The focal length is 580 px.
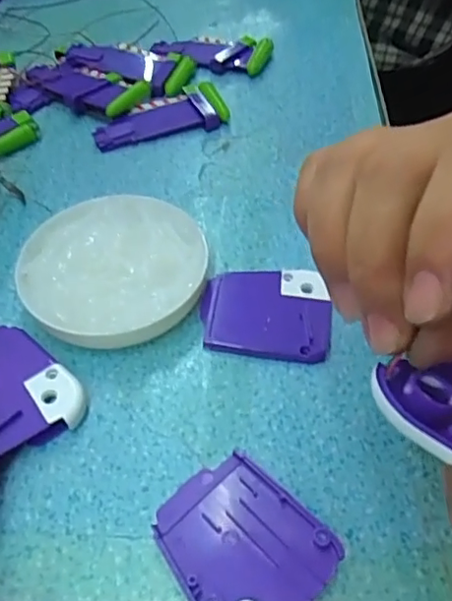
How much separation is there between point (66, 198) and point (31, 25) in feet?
0.794

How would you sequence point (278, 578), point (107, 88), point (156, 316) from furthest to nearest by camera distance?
point (107, 88) > point (156, 316) > point (278, 578)

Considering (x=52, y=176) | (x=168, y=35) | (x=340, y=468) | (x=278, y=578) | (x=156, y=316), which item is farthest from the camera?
(x=168, y=35)

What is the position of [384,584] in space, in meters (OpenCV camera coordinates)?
(0.055, 0.099, 0.206)

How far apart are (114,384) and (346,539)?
115 millimetres

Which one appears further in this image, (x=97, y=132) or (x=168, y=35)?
(x=168, y=35)

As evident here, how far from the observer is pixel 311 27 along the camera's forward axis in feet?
1.542

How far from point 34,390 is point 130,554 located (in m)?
0.077

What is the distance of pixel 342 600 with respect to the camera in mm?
202

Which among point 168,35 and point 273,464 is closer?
point 273,464

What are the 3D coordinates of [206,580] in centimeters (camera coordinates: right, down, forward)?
(-0.7, 9.7, 20.4)

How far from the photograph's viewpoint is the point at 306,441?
9.44 inches

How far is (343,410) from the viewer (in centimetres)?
24.8

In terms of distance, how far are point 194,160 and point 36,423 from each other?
19.3 cm

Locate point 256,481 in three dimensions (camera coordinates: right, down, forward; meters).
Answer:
(0.012, 0.070, 0.227)

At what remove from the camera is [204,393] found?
25.3cm

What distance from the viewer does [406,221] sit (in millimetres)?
140

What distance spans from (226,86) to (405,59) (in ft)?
1.057

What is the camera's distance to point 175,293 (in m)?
0.269

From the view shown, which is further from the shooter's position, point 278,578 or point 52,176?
point 52,176

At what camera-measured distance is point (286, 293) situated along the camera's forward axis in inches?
11.14

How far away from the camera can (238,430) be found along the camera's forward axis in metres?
0.244

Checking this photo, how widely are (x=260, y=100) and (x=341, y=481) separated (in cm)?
27.5
